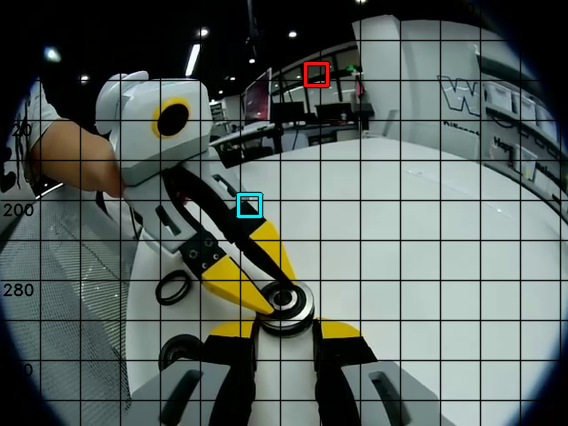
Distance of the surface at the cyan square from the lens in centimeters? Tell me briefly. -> Roughly 13.4 cm from the viewpoint.
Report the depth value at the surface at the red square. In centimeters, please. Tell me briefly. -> Roughly 313.1 cm.
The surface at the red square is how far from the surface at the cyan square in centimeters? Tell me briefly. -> Looks like 450.8 cm.
